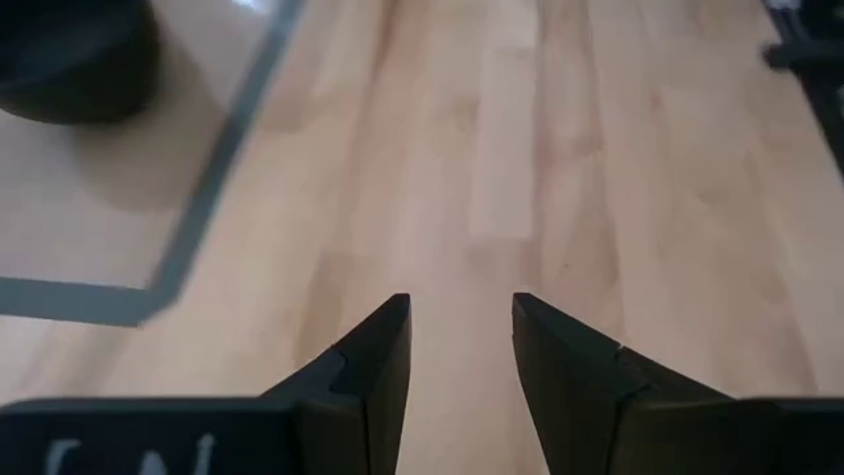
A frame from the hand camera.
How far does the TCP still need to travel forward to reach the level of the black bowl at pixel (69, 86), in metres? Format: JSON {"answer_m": 0.211}
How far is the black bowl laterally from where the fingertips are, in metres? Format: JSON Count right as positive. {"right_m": -0.255}
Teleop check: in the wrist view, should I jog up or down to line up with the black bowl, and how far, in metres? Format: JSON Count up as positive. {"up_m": 0.057}
